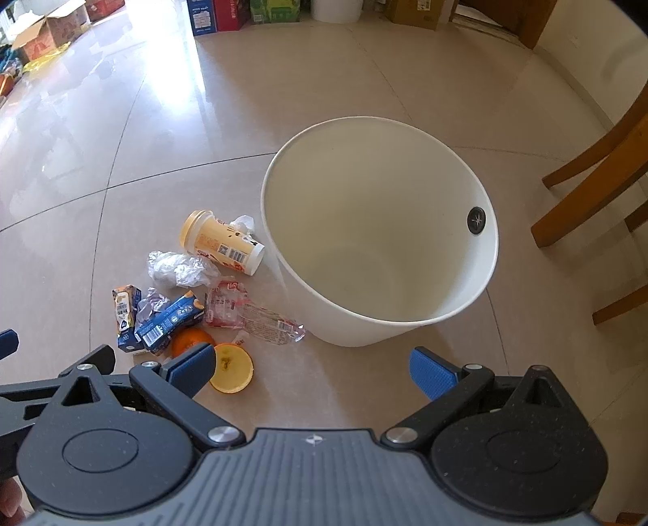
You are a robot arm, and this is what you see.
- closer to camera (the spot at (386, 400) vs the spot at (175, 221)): the spot at (386, 400)
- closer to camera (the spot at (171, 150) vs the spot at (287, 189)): the spot at (287, 189)
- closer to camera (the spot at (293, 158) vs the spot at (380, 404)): the spot at (293, 158)
